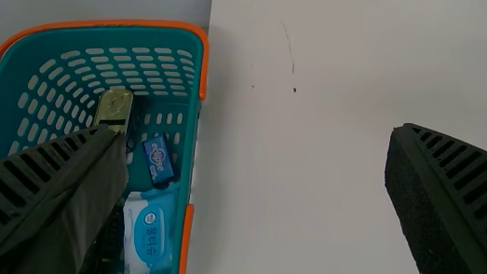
<question>Of two statements, 'the white-and-blue packet @ column 149, row 239 is left of the centre' and 'the white-and-blue packet @ column 149, row 239 is right of the centre', which is false, the first or the second?</question>
<answer>The second.</answer>
<question>Suppose the small blue box @ column 157, row 159 gets flicked horizontally so it leaves the picture as soon as possible. Does it go right or left?</question>
<answer>Left.</answer>
